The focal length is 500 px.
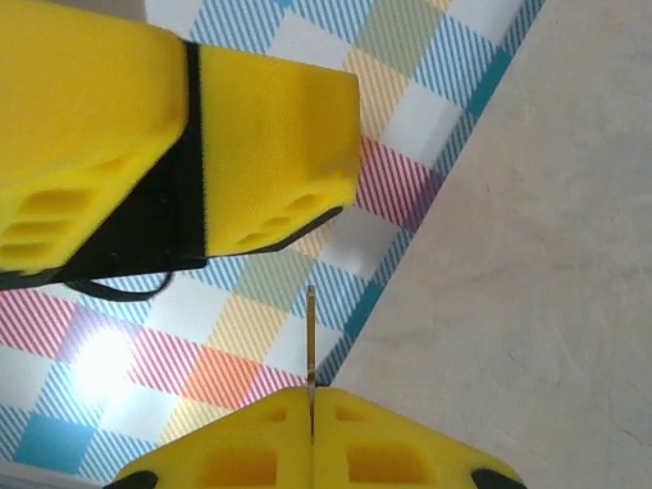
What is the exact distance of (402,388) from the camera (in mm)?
534

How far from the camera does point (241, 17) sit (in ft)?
1.84

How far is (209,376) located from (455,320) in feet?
1.24

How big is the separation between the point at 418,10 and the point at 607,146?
11.99 inches

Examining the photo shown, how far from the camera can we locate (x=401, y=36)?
61.0 centimetres

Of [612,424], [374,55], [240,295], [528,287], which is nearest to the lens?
[612,424]

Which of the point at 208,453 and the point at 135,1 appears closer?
the point at 208,453

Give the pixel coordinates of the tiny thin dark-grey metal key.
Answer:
(310, 346)

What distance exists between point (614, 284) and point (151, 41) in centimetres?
37.5

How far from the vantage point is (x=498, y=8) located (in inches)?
24.64

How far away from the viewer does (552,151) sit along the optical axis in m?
0.47

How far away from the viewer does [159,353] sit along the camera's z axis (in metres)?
0.68

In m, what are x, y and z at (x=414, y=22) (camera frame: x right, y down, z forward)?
(0.107, -0.271, 0.607)

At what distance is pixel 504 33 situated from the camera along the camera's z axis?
63.8 centimetres

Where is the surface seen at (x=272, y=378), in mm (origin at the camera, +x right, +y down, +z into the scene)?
(-79, 194, 737)

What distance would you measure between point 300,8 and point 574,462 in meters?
0.52

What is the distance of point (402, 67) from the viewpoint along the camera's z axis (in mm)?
623

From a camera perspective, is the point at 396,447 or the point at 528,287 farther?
the point at 528,287
